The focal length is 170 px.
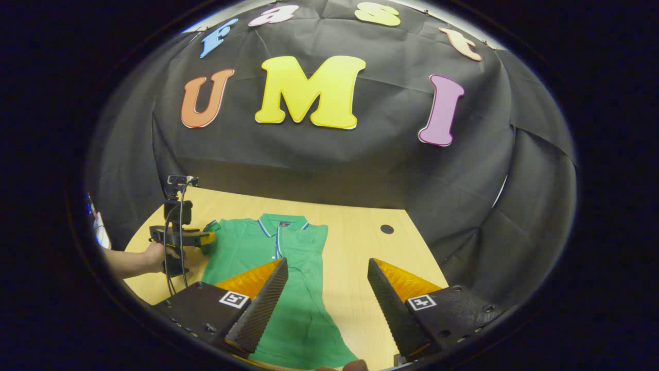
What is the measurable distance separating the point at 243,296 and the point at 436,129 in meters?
0.654

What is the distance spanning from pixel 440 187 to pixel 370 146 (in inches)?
14.92

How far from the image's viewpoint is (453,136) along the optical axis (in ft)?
1.499

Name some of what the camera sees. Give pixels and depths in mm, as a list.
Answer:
- booth wall (360,165): 563 mm

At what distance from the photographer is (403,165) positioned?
22.10 inches

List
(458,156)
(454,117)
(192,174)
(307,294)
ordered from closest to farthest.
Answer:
1. (307,294)
2. (454,117)
3. (458,156)
4. (192,174)

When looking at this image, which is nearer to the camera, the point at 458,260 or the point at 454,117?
the point at 454,117

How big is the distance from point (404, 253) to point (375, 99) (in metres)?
0.578

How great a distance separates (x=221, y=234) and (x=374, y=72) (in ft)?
2.538

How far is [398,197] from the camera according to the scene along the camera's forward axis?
2.176 ft

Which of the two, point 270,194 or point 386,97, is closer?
point 386,97

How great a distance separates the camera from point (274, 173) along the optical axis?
0.588 meters

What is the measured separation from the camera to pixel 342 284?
351mm

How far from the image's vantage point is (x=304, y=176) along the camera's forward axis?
0.595 meters

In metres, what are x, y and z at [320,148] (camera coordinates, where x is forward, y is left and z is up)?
(0.532, 0.034, 0.159)

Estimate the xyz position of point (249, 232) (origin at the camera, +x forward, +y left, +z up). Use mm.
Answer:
(472, 262, -156)

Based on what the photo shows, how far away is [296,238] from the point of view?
0.477 metres

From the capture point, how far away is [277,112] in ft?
1.548
